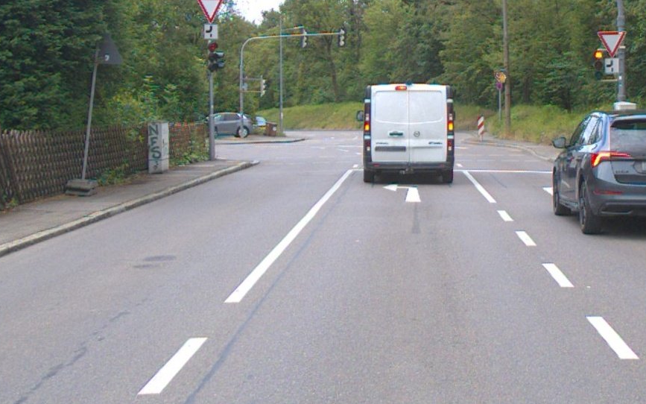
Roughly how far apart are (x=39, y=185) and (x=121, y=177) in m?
5.61

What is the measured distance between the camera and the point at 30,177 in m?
18.8

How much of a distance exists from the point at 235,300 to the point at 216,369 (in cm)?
267

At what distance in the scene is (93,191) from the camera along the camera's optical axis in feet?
68.9

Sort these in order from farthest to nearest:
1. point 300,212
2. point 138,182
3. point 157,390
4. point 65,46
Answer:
1. point 138,182
2. point 65,46
3. point 300,212
4. point 157,390

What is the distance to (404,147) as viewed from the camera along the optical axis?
24.0 metres

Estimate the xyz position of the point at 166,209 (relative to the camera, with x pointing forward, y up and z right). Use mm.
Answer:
(20092, -102, -2543)

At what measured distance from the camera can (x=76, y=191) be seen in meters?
21.0

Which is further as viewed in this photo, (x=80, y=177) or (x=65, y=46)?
(x=80, y=177)

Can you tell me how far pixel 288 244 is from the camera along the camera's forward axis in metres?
14.0

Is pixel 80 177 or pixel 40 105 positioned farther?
pixel 80 177

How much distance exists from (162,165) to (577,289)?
59.5ft

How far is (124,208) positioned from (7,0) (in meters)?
3.66

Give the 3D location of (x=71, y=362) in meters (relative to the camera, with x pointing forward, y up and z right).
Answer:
(7.80, -0.95, -1.56)

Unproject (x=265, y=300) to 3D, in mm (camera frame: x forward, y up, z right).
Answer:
(9776, -747, -450)

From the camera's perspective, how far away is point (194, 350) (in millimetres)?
7905

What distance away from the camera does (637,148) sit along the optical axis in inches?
532

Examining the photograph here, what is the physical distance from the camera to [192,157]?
32.3 m

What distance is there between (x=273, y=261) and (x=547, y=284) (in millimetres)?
2952

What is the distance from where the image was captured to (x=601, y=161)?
13.8 m

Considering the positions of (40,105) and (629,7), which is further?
(629,7)

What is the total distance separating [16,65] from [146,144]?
20.0ft

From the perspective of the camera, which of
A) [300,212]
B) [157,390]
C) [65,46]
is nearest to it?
[157,390]
